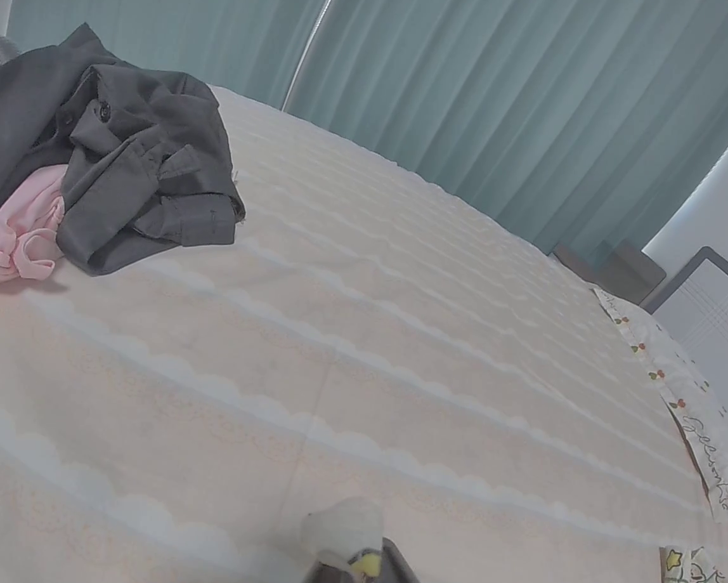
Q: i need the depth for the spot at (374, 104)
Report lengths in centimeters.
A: about 117.2 centimeters
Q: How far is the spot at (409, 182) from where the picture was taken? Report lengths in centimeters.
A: about 85.7 centimeters
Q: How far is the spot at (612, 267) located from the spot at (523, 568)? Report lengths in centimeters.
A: about 159.9 centimeters
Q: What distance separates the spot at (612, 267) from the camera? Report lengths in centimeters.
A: about 132.3 centimeters
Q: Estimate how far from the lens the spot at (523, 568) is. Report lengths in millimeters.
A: about 144 millimeters
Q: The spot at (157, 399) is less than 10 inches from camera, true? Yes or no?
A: yes
